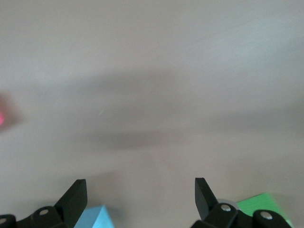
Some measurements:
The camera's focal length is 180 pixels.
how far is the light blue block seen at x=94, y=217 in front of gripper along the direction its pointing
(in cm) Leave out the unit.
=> 15.8
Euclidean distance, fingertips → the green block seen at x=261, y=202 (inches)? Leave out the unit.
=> 10.0
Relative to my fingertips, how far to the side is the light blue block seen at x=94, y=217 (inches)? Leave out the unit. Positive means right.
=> -3.8
